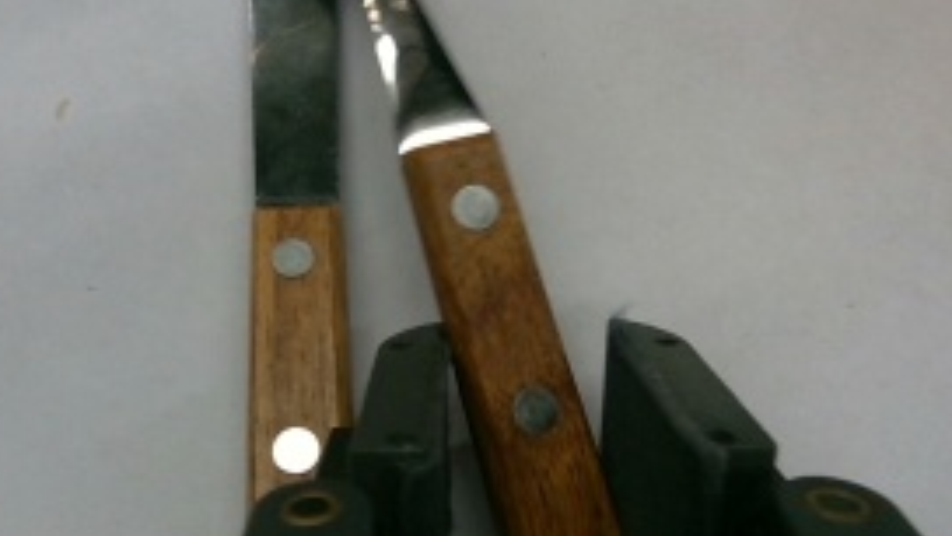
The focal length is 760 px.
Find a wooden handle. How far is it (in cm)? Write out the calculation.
Location: (530, 425)
Endpoints: (487, 469), (590, 437)
Span in pixels = √((590 − 487)² + (469 − 437)²) = 108 px
Real span ≈ 1.3 cm
Depth = focal length × real span / span in pixels = 760 × 1.3 / 108 = 9.1 cm
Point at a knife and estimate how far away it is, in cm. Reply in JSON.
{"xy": [299, 264], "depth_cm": 10.8}
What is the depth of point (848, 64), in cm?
13.1
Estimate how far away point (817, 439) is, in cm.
11.3
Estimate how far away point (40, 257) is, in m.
0.117
